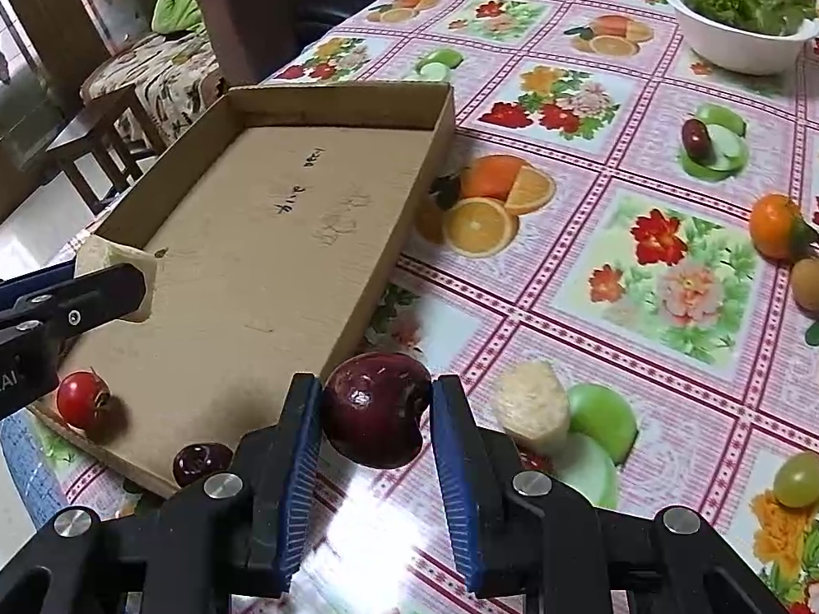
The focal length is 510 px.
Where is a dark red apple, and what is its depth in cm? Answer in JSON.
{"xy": [376, 407], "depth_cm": 11.4}
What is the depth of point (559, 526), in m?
0.07
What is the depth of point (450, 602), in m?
0.16
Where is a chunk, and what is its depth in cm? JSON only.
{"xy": [120, 259], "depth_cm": 18.4}
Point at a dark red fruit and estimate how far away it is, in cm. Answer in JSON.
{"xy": [200, 462], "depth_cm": 19.2}
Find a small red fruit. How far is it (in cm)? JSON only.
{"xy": [82, 397], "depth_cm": 23.0}
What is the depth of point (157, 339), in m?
0.28
